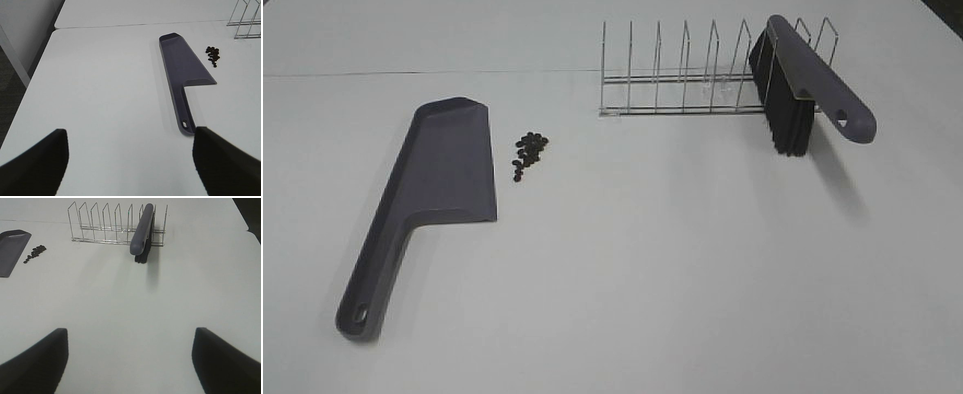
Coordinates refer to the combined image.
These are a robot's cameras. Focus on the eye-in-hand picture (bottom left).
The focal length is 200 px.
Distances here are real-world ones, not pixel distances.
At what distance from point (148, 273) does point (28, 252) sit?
1.197 feet

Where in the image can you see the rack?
(101, 222)

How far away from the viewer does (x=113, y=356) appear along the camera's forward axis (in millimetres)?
384

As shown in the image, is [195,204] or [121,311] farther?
[195,204]

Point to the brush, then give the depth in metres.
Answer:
(142,230), 0.457 metres

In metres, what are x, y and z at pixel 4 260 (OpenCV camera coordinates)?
(-0.356, -0.080, 0.585)

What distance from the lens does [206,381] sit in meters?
0.104

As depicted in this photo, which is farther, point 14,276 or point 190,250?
point 190,250

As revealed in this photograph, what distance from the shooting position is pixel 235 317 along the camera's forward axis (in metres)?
0.446

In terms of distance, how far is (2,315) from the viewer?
0.453 meters

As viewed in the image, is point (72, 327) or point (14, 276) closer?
point (72, 327)

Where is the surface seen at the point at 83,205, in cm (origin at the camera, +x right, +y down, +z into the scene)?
(-19.0, -33.8, 83.6)

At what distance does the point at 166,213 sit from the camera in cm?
77.0

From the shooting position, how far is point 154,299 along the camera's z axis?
48.2cm

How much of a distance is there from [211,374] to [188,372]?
0.292 m

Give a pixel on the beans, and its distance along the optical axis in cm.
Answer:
(34, 252), 61.3 cm

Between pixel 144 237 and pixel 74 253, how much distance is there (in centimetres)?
27.0

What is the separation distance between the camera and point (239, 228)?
0.706 meters

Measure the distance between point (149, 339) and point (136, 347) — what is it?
0.032m

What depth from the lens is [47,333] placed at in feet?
1.376
